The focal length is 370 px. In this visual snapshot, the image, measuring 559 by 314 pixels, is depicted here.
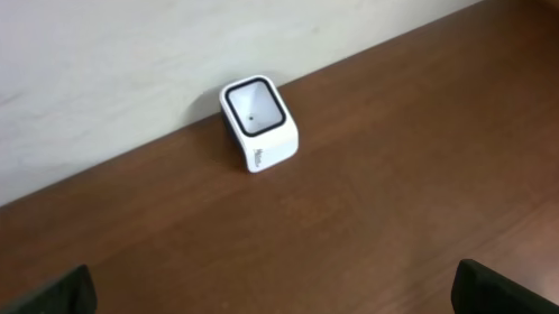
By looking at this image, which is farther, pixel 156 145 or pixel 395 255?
pixel 156 145

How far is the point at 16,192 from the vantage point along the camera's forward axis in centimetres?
53.0

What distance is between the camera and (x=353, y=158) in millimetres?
604

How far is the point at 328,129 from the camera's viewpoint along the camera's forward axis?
63.6cm

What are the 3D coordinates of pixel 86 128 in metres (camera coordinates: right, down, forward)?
(-0.273, -0.041, 0.513)

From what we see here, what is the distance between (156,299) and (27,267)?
0.185m

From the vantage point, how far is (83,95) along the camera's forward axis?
47.1 centimetres

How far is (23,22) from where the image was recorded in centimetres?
36.8

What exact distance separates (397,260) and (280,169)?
220mm

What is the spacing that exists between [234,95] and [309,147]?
0.507ft

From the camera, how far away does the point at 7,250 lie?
1.628 feet

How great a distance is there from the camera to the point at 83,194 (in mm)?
546

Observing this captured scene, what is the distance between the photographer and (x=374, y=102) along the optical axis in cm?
67.4

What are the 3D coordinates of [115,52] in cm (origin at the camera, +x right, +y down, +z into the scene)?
(-20.4, -13.0, 44.8)

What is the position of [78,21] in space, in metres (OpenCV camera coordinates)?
(-0.223, -0.150, 0.398)

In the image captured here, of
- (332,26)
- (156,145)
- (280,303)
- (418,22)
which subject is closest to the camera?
(280,303)

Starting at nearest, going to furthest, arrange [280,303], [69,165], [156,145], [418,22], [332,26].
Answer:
[280,303] < [69,165] < [156,145] < [332,26] < [418,22]

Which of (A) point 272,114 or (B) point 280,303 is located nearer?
(B) point 280,303

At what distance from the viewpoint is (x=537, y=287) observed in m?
0.500

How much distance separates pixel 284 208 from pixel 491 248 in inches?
12.05

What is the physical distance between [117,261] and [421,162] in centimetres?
49.0

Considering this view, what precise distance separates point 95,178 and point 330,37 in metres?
0.465
